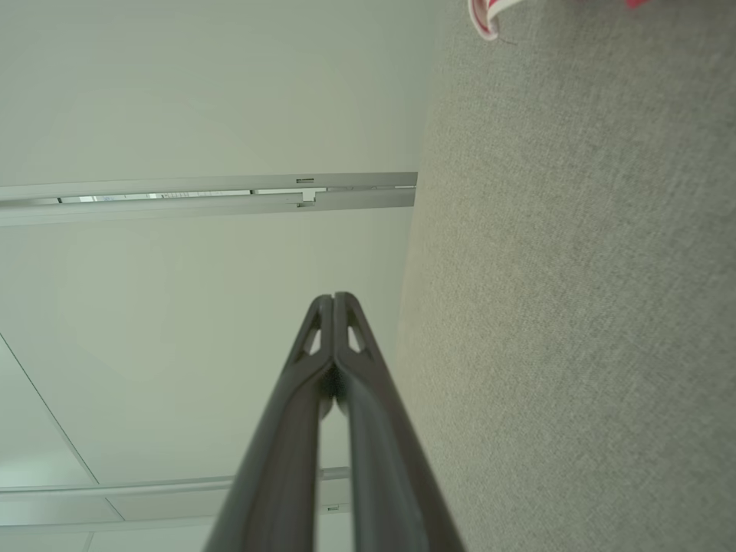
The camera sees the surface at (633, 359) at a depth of 163 mm.
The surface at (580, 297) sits 189 mm from the camera.
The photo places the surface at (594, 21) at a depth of 171 mm.
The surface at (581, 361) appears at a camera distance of 190 mm.
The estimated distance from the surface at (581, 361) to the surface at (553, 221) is 70 mm.
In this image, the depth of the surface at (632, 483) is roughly 168 mm.
